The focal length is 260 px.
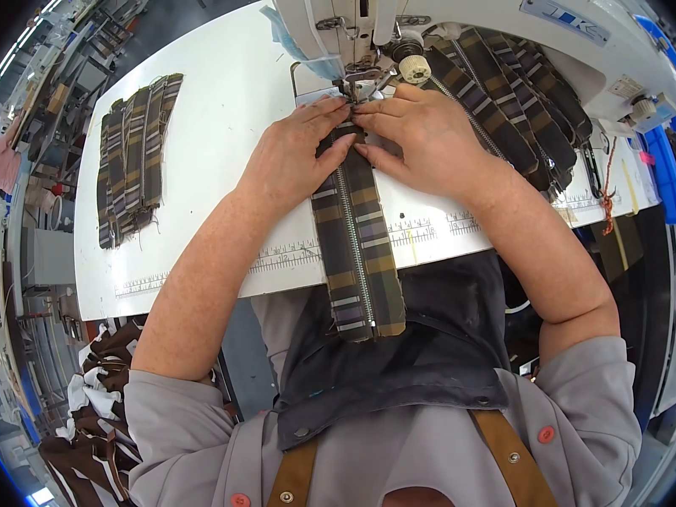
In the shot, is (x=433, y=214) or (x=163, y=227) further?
(x=163, y=227)

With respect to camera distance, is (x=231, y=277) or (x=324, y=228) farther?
(x=324, y=228)

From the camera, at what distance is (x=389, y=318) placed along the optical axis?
24.5 centimetres

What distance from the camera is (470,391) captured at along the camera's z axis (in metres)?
0.196

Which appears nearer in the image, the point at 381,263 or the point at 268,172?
the point at 268,172

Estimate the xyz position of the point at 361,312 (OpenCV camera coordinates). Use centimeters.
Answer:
(2.3, 5.8, 25.3)

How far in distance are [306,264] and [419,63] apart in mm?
204

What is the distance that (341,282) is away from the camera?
0.832ft

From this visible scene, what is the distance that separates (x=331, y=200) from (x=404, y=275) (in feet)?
0.915

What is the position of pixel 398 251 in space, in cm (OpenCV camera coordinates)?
(5.9, -0.2, 25.1)

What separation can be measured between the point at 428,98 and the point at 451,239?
142mm

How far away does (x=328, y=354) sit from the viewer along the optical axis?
1.185 feet

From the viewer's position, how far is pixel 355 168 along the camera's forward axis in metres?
0.254

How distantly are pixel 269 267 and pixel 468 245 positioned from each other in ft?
0.681

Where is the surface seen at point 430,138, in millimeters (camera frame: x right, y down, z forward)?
(77, -97, 193)

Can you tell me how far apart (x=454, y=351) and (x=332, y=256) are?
219mm

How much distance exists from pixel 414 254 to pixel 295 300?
25.3 centimetres

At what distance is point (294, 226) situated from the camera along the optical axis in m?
0.265

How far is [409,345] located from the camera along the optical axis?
33.0 cm

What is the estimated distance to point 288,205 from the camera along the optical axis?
23.3 cm

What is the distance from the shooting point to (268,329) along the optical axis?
445 mm

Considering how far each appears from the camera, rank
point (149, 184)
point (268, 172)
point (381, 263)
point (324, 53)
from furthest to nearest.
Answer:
point (149, 184), point (381, 263), point (268, 172), point (324, 53)

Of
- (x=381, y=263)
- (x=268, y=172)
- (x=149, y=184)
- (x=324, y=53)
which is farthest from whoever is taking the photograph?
(x=149, y=184)
